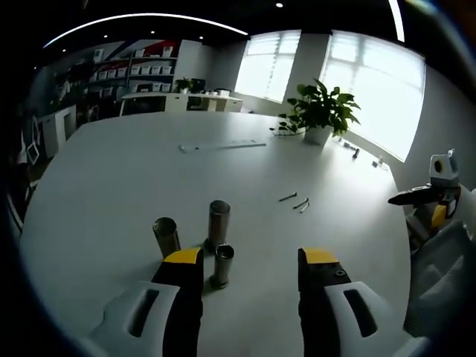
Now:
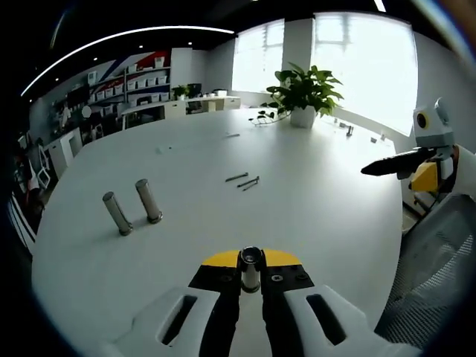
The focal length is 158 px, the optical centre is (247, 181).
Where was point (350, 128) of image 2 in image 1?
[357, 150]
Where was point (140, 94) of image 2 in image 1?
[142, 80]
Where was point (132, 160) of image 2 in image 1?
[149, 155]
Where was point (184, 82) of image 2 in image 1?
[189, 75]
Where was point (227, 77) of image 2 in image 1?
[232, 78]
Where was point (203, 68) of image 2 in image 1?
[209, 64]
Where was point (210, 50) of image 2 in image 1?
[219, 48]
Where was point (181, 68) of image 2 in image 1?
[187, 61]
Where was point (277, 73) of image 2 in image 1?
[299, 86]
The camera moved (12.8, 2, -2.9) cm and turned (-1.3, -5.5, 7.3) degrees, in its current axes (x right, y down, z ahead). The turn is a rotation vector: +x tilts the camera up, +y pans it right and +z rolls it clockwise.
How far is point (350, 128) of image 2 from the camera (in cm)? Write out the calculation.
Same point in image 1: (357, 150)
Lens distortion: too large to triangulate
Estimated depth ~ 79.4 cm
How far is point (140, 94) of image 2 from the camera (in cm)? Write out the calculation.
Same point in image 1: (142, 80)
Lens distortion: too large to triangulate
Estimated depth ~ 345.0 cm
